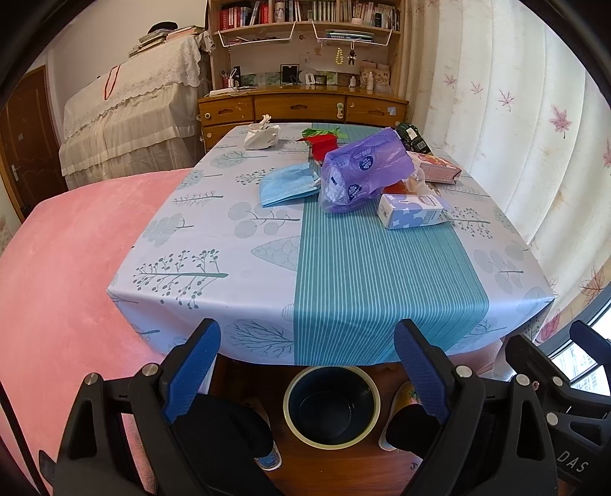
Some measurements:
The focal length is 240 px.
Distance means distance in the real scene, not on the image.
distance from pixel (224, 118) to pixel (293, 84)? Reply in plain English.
My estimate is 58.3 centimetres.
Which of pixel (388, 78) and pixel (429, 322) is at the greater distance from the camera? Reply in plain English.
That would be pixel (388, 78).
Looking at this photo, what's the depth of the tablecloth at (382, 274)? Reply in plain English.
I'd estimate 24.4 centimetres.
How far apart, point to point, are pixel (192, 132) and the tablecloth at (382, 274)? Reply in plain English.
About 142.7 centimetres, straight-line.
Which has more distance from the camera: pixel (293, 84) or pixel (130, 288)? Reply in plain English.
It's pixel (293, 84).
